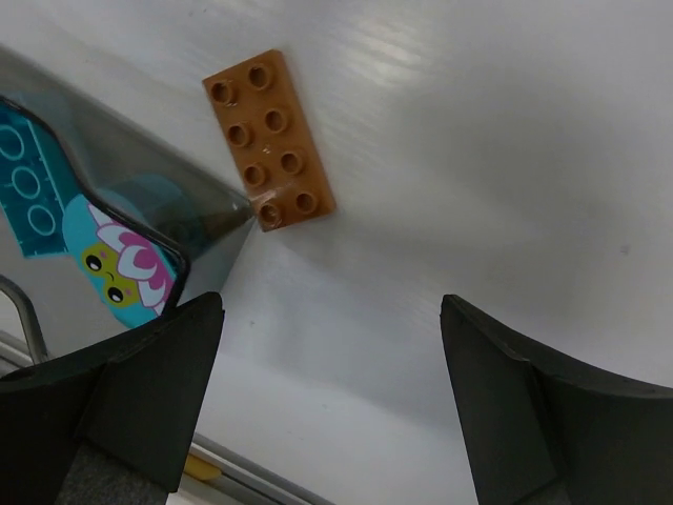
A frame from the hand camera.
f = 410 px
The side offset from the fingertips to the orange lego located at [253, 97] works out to 1 inch left.
